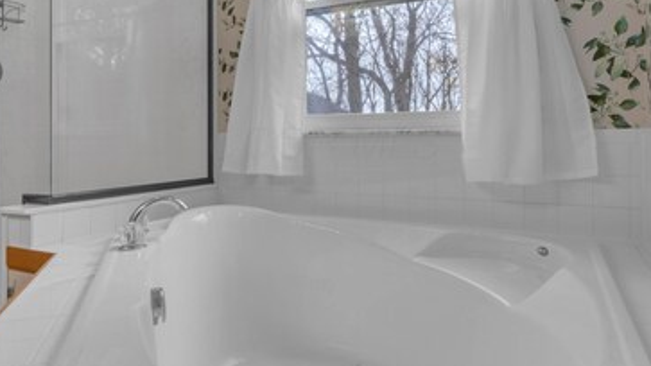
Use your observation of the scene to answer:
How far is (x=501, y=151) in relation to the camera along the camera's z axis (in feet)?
5.26

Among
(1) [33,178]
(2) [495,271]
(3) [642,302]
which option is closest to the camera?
(3) [642,302]

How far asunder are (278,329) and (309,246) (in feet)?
0.96

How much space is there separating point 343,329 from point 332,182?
26.6 inches

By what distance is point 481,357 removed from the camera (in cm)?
117

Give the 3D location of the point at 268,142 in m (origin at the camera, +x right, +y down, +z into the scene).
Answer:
(-0.25, -0.18, 2.02)

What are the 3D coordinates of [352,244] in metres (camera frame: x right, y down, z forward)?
(0.09, 0.20, 1.60)

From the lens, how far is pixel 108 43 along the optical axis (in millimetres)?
1844

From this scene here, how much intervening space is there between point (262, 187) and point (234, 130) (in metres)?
0.31

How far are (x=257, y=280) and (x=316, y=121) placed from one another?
75cm

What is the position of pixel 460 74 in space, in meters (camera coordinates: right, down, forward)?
(0.49, -0.40, 1.70)

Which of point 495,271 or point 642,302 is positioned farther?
point 495,271

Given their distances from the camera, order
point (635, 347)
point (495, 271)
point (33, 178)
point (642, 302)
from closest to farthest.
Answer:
1. point (635, 347)
2. point (642, 302)
3. point (495, 271)
4. point (33, 178)

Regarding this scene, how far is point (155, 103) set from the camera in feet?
6.83

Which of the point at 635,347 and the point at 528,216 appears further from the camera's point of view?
the point at 528,216

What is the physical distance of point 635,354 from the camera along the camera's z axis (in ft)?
2.21

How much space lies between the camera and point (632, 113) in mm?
1588

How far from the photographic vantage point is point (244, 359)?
1603mm

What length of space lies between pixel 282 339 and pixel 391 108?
98 cm

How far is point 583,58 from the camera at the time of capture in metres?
1.63

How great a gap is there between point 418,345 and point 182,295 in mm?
704

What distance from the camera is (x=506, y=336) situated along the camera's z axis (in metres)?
1.08
